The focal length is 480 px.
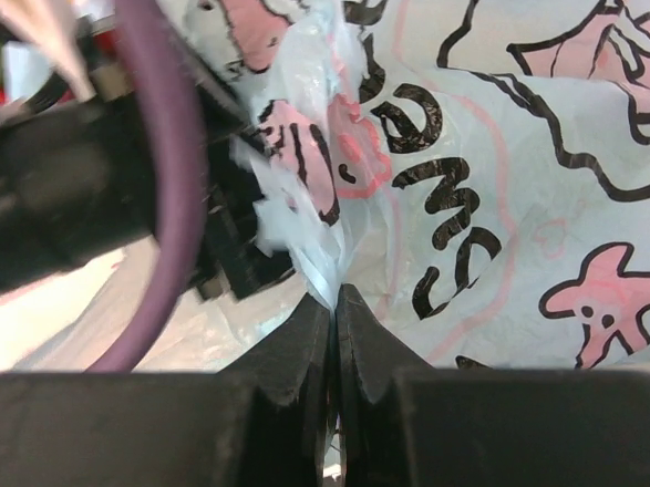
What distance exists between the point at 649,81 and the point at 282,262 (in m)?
0.225

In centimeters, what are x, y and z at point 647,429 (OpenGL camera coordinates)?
(2.1, -1.2, -3.0)

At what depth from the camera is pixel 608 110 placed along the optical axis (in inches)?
8.41

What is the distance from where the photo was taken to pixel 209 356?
0.349m

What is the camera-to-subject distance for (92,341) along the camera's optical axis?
387 millimetres

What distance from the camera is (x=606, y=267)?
0.728 feet

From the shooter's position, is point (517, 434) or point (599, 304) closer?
point (517, 434)

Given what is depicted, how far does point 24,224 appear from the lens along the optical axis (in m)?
0.159

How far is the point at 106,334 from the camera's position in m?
0.383

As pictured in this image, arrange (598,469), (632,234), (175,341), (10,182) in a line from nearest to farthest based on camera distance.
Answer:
(598,469)
(10,182)
(632,234)
(175,341)

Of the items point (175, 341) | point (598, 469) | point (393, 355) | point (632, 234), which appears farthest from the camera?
point (175, 341)

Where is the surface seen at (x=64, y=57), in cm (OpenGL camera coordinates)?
(-7.5, 5.4, -14.0)

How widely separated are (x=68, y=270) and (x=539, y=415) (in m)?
0.183

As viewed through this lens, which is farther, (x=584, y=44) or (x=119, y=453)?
(x=584, y=44)

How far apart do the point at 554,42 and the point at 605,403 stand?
26.4 centimetres

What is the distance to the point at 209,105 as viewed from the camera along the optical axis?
15.9 centimetres

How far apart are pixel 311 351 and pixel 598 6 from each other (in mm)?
262

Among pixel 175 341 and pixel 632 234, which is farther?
pixel 175 341

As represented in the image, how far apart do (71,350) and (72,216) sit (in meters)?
0.278

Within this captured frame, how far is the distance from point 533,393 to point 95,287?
41.0cm

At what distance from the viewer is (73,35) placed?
13.8 centimetres

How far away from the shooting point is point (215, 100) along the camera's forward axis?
0.158m

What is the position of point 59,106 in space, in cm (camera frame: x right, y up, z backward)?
(-8.9, 4.6, -16.2)
